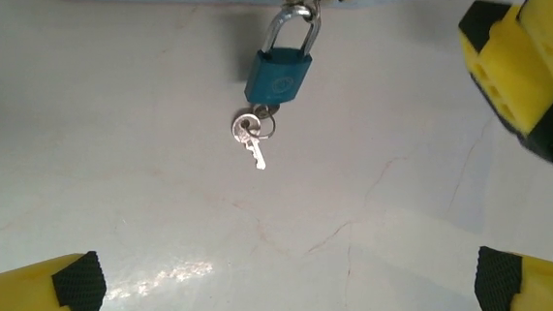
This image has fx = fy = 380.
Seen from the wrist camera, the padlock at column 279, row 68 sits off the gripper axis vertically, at 3 cm up.
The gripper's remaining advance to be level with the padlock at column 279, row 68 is 8 cm.
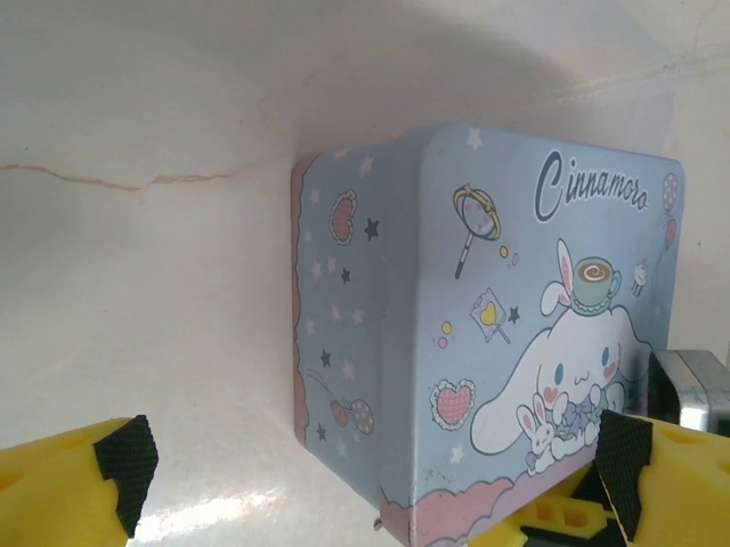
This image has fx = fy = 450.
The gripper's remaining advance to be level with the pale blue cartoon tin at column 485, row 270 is 5 cm.
